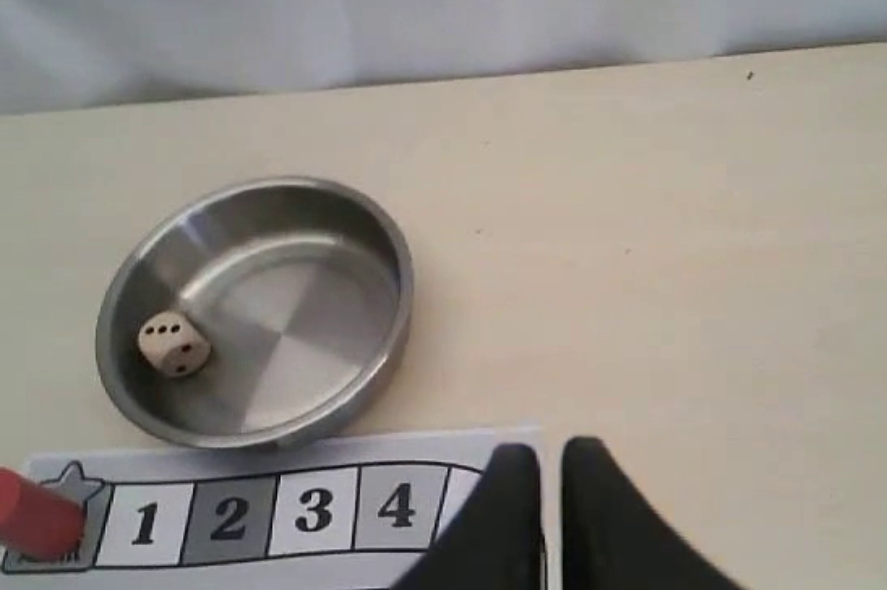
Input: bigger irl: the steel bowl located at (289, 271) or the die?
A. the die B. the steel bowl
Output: B. the steel bowl
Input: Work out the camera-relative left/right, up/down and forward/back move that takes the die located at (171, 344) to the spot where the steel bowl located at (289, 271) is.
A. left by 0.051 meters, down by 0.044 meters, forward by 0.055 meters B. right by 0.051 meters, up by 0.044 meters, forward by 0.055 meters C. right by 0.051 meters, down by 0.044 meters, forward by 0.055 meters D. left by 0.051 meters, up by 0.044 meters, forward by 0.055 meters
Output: B. right by 0.051 meters, up by 0.044 meters, forward by 0.055 meters
